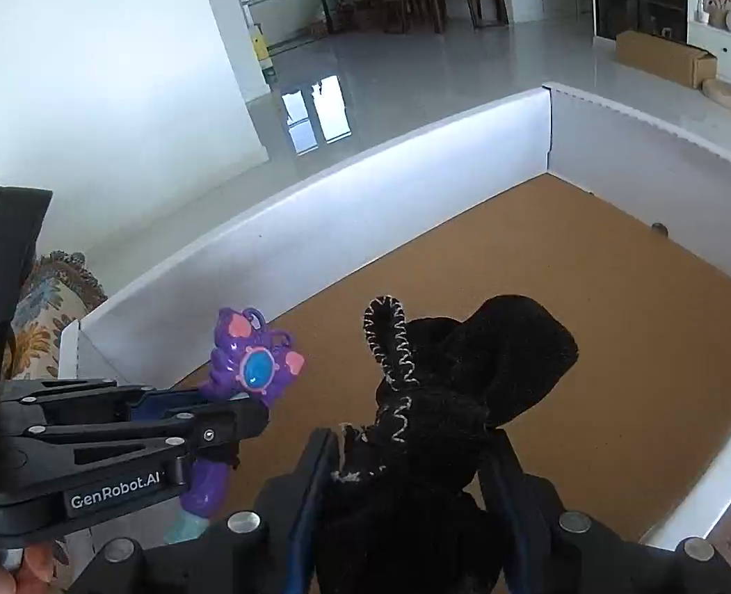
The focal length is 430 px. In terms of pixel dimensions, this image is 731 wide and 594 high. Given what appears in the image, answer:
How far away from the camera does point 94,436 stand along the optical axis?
0.127 metres

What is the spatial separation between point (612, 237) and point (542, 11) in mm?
4236

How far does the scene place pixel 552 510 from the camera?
7.7 cm

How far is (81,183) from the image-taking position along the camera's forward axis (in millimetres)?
1368

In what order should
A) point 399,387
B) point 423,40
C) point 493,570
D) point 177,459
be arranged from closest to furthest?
point 493,570, point 399,387, point 177,459, point 423,40

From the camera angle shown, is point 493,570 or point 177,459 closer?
point 493,570

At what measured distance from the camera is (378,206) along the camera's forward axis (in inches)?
13.46

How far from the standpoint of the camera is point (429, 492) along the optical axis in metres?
0.094

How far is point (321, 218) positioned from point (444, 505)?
0.265 metres

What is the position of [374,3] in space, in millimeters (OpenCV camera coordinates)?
(22, -3055, 3697)

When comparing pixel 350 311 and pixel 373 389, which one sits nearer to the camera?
pixel 373 389

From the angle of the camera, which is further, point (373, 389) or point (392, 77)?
point (392, 77)

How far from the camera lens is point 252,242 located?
1.013 feet

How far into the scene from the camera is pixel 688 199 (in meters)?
0.262

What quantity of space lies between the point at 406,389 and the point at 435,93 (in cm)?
233.2

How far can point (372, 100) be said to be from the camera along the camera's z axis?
2245 millimetres

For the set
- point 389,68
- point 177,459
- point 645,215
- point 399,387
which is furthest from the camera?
point 389,68

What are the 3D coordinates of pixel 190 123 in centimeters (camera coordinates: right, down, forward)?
(-69.0, -68.2, 148.3)

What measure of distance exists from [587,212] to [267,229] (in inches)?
10.65

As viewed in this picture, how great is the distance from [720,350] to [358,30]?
4.896m

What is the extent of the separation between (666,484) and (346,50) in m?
4.048

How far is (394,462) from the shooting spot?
101mm

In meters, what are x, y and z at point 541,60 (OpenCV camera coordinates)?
(1.085, -1.555, 2.296)
